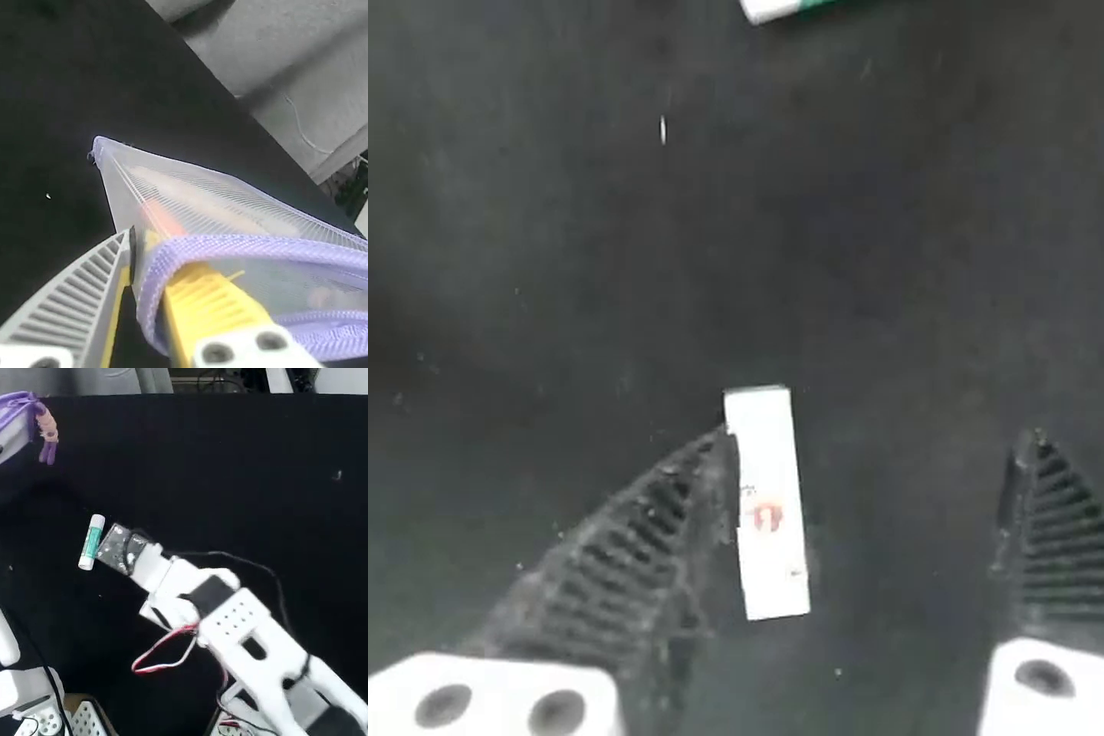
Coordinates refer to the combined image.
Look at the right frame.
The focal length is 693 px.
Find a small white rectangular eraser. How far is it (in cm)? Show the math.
Location: (768, 504)
Edges: (757, 389), (779, 617)
Size in pixels = √((779 − 757)² + (617 − 389)²) = 229 px
True size ≈ 6.4 cm
Distance = focal length × true size / size in pixels = 693 × 6.4 / 229 = 19.4 cm
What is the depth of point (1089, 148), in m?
0.20
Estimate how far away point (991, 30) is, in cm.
19.8
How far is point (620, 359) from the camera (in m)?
0.19
